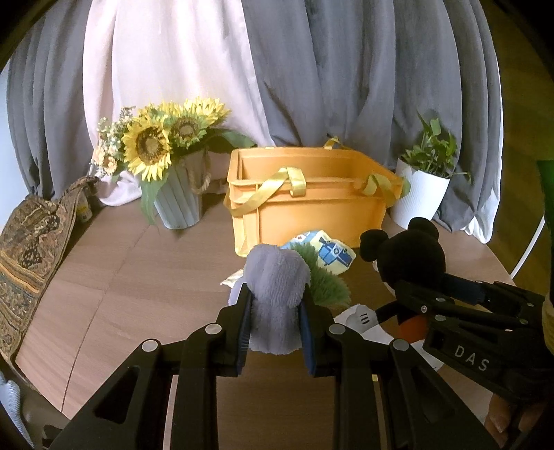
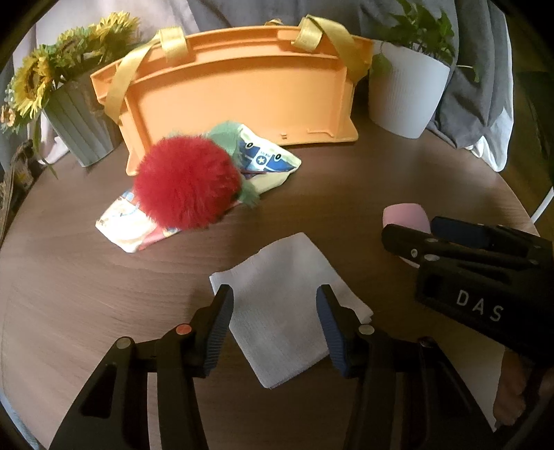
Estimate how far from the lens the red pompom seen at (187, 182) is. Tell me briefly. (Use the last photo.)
Roughly 12.3 centimetres.
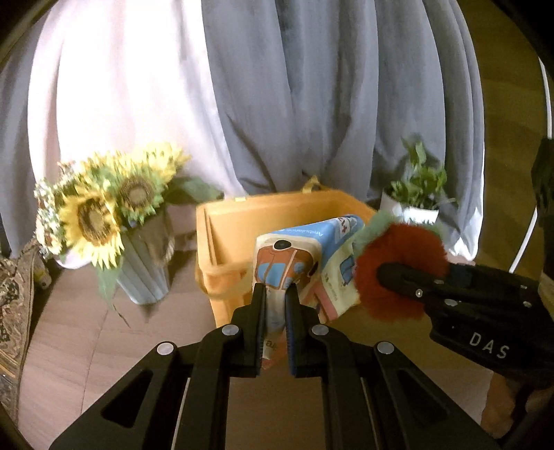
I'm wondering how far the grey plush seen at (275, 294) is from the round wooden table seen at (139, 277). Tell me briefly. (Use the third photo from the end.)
About 33.0 centimetres.
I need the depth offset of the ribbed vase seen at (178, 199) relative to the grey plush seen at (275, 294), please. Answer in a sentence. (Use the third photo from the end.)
The ribbed vase seen at (178, 199) is farther by 28.4 centimetres.
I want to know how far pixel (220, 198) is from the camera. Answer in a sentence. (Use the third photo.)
That's 40.6 centimetres.
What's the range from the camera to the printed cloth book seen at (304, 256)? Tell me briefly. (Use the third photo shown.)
Somewhere near 13.0 centimetres.
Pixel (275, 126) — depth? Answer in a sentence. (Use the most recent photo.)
Pixel (275, 126) sits about 36.0 centimetres away.
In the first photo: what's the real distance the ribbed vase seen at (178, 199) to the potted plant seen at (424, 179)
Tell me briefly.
Close to 49.8 centimetres.
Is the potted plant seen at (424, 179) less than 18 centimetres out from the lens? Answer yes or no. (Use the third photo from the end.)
No.
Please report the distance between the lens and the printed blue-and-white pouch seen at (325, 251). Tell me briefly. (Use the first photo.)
32.1 centimetres from the camera.
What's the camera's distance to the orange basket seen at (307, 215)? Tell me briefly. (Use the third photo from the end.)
Depth: 33.0 centimetres.
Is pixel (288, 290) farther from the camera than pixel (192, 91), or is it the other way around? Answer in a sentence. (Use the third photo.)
The more distant is pixel (192, 91).
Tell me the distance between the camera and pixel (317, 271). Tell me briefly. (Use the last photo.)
14.1 centimetres from the camera.
